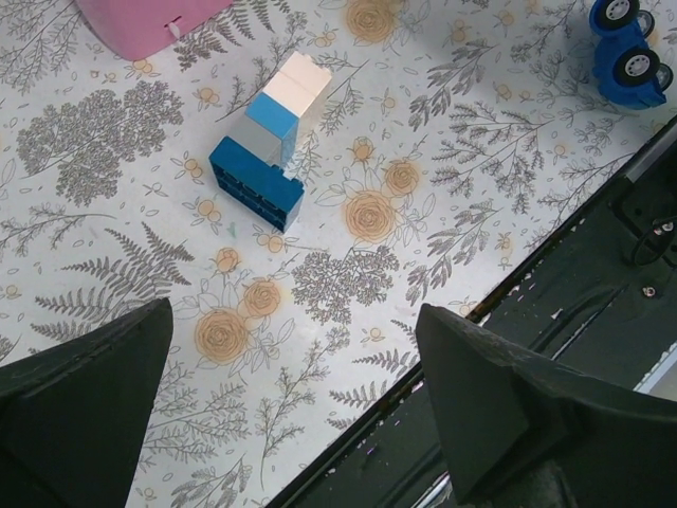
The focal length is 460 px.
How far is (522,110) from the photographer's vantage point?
398mm

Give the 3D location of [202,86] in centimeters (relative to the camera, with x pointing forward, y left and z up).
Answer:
(36.1, 11.1, 13.6)

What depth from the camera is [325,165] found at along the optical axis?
1.199ft

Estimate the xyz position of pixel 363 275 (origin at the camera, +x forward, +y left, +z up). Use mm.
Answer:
(356, -18, -17)

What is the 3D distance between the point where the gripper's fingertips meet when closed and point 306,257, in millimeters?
204

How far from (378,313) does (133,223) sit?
0.656 feet

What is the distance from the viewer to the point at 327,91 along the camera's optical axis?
12.62 inches

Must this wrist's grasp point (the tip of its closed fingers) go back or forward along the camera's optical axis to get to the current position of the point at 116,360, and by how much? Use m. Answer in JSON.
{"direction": "back", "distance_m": 0.046}

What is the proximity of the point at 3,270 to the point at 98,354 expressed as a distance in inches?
11.76

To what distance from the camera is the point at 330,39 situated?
38.3cm

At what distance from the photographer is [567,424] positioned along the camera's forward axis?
70mm

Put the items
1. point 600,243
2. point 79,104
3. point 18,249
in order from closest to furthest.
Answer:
point 18,249 < point 79,104 < point 600,243

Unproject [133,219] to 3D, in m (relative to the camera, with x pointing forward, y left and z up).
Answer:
(0.337, 0.158, 0.026)

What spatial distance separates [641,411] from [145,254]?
32.9 centimetres

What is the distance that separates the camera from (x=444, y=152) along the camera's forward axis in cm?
38.2

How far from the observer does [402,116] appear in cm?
38.2

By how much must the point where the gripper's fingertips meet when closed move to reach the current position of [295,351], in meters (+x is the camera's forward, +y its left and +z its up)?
(0.191, 0.017, -0.053)

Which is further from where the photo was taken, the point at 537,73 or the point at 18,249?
the point at 537,73

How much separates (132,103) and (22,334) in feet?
0.644

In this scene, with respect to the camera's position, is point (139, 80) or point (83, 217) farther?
point (139, 80)

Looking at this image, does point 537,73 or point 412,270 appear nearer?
point 412,270

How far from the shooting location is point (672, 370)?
379 mm

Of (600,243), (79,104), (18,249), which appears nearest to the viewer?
(18,249)

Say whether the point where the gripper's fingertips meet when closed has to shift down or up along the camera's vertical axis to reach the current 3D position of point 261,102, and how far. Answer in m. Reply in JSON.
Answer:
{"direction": "up", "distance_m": 0.121}

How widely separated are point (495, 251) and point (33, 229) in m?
0.360

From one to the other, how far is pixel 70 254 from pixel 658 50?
0.526m

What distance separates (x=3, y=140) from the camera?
1.086 feet
